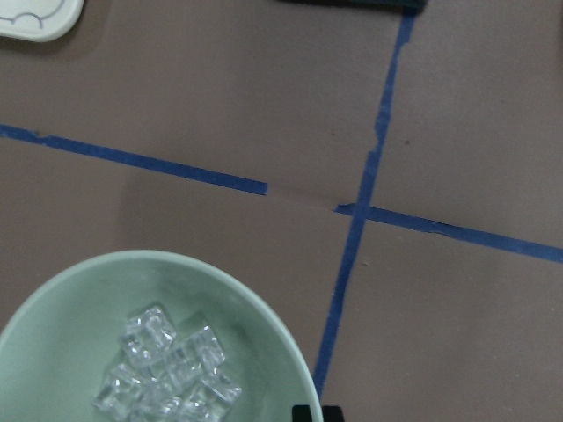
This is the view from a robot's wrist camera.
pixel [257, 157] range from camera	12.3in
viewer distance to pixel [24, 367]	7.0in
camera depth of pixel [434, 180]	11.7in
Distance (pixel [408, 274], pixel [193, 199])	6.7in
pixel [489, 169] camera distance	11.6in
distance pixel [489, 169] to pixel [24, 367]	12.0in
